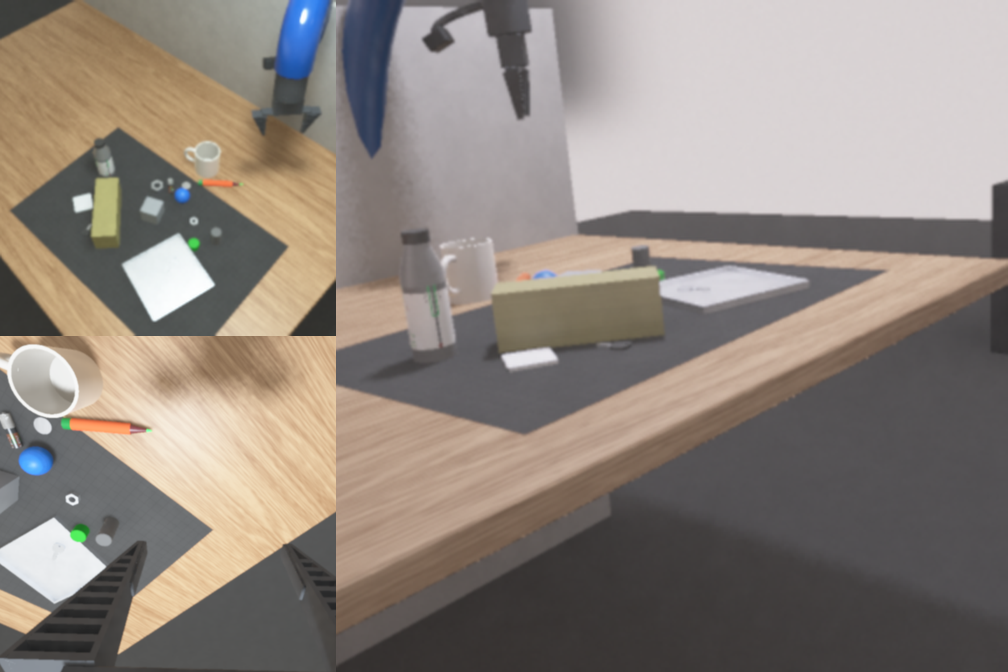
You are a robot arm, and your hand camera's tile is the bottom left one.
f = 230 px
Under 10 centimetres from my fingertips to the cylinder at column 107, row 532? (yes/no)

no

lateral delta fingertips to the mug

left: 21.4 centimetres

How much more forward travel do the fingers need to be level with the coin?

22.9 centimetres

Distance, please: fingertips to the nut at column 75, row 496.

32.9 centimetres

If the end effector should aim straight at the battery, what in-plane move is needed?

left: 28.7 centimetres; up: 2.8 centimetres

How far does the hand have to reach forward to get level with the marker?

21.9 centimetres

